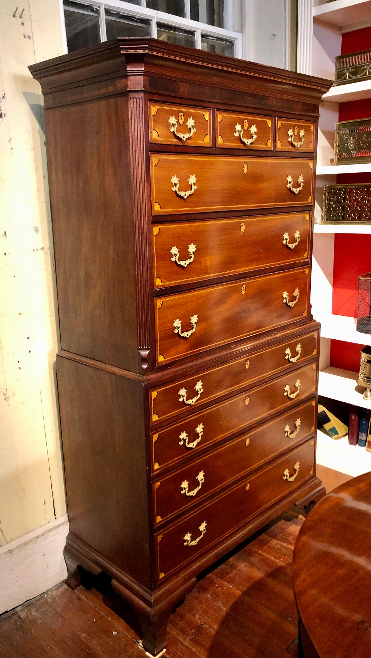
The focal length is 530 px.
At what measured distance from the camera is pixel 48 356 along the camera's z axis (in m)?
2.06

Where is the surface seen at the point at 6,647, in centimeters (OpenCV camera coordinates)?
(-63, 112, 186)

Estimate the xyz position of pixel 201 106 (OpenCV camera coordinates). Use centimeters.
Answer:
(5, -70, 166)

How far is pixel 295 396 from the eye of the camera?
2303 mm

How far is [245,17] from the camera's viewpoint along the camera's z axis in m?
2.65

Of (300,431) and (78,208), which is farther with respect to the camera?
(300,431)

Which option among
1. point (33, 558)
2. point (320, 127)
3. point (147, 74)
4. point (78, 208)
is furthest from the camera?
point (320, 127)

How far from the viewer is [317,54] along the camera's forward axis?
266 centimetres

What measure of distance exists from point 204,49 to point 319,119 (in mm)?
686

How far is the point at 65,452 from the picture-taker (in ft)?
6.85

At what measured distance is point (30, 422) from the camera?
2033 mm

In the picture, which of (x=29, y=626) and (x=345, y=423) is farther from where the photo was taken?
(x=345, y=423)

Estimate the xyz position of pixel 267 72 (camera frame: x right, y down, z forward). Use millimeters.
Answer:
(281, -878, 1812)

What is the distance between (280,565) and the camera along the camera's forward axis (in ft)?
7.24

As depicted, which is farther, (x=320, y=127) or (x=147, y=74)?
(x=320, y=127)

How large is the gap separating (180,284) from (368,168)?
1.33 meters

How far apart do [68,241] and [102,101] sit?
1.58ft

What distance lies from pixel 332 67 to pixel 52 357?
6.84 ft

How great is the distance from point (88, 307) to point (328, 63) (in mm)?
1928

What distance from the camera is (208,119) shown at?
1690mm

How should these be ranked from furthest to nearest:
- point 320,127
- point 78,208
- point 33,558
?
1. point 320,127
2. point 33,558
3. point 78,208

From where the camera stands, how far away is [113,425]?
178cm

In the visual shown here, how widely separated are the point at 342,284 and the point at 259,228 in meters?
1.24
